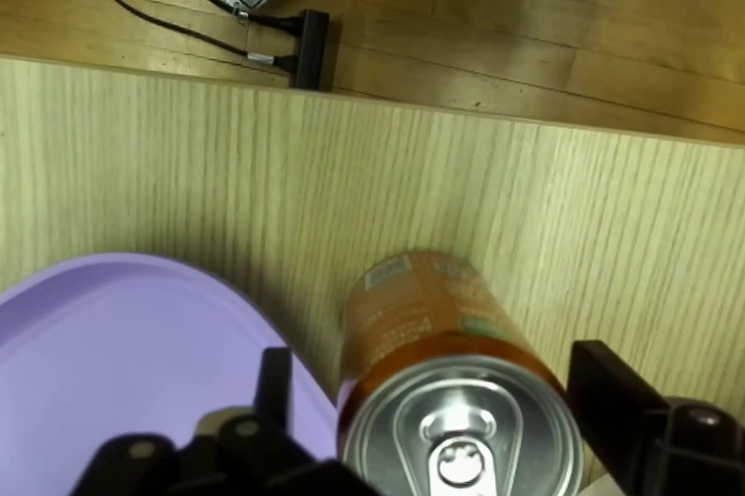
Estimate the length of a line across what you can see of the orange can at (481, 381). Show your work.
Actual span ~ 5.0 cm
Edge pixels: (341, 383), (558, 381)
Apparent span = sqrt((558 - 341)**2 + (383 - 381)**2) = 217 px
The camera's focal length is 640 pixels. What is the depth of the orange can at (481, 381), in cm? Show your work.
Depth = focal length * actual span / apparent span = 640 * 5.0 / 217 = 14.7 cm
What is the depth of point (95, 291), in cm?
24.5
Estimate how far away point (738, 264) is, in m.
0.231
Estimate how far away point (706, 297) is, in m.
0.235
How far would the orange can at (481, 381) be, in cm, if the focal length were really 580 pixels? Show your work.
Depth = focal length * actual span / apparent span = 580 * 5.0 / 217 = 13.4 cm
